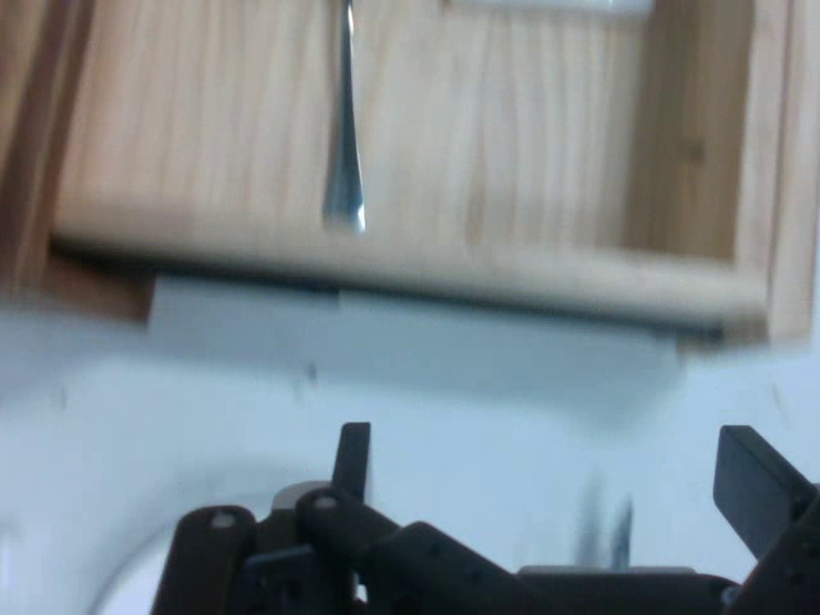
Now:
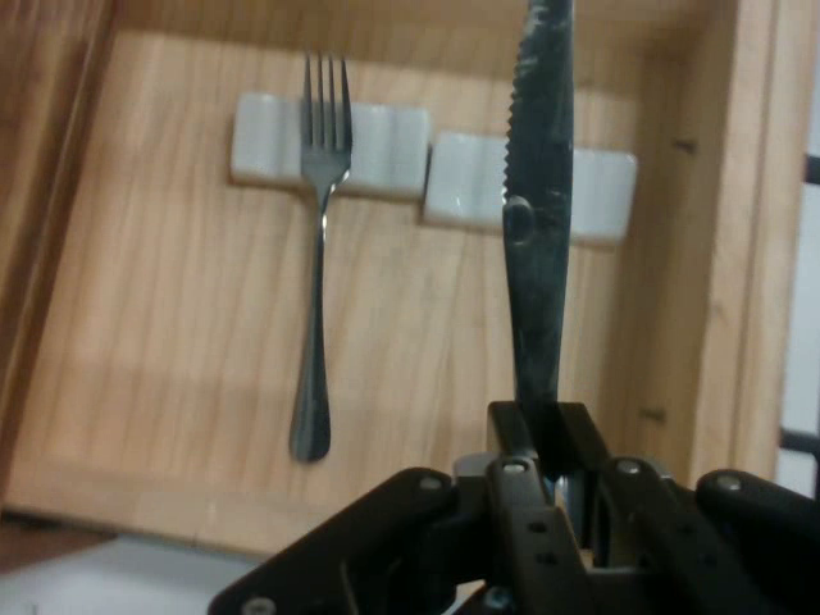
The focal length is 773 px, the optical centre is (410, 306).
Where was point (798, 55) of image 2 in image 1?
out of view
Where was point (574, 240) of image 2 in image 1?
[599, 18]
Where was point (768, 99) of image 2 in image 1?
out of view
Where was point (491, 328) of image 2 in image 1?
[519, 107]
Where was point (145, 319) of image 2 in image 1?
[168, 104]
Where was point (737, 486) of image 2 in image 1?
on the gripper
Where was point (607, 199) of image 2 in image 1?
out of view
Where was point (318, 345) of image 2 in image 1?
[347, 126]
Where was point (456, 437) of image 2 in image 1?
[489, 211]
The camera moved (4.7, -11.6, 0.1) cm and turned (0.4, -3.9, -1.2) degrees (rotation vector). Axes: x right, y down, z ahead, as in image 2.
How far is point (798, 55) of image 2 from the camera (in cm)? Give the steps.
In image 1: out of view, so can't triangulate
Depth by eye ≈ 35.5 cm
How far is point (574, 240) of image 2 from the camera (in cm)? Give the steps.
In image 1: (599, 18)
Lens distortion: small
With the camera's turn undone = (599, 18) rotated by (-0.4, 3.9, 1.2) degrees = (661, 23)
Shift in y = 23 − 240 = -217 px
Pixels from centre = 23 − 306 = -283 px
Depth = (focal length × move down − pixels from centre × move ahead) / shift = (773 × (-11.6) − (-283) × 0.1) / (-217) = (-8966.8 − (-28.3)) / (-217) = -8938.5 / (-217) = 41.2 cm
